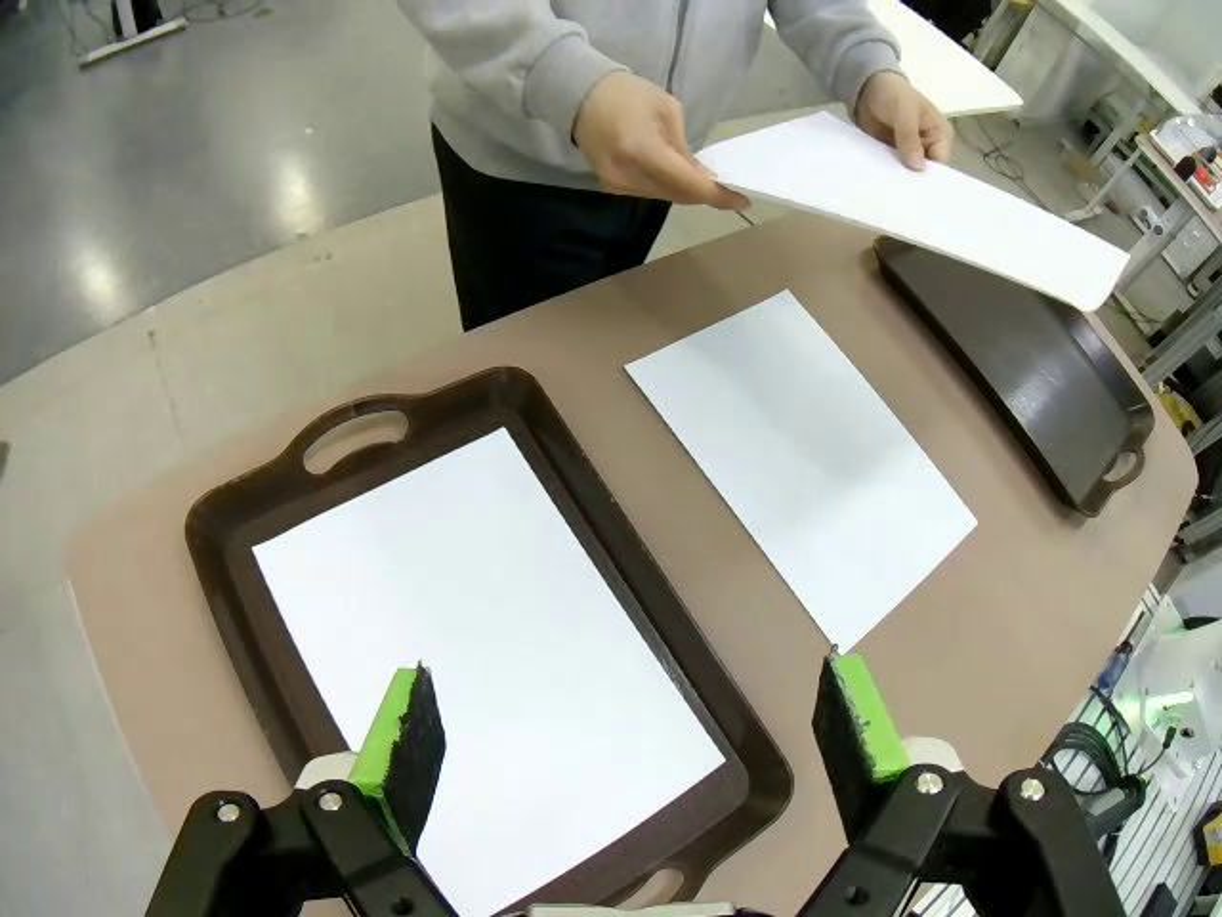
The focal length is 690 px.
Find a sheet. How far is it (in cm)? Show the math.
Location: (837, 495)
Endpoints: (712, 326), (909, 589)
Span in the image = sqrt((909 - 712)^2 + (589 - 326)^2) = 329 px
Actual span: about 29.4 cm
Distance from the camera = focal length * actual span / span in the image = 690 * 29.4 / 329 = 61.7 cm
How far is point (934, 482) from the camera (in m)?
0.603
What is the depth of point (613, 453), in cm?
54.3
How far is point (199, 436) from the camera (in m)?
1.355
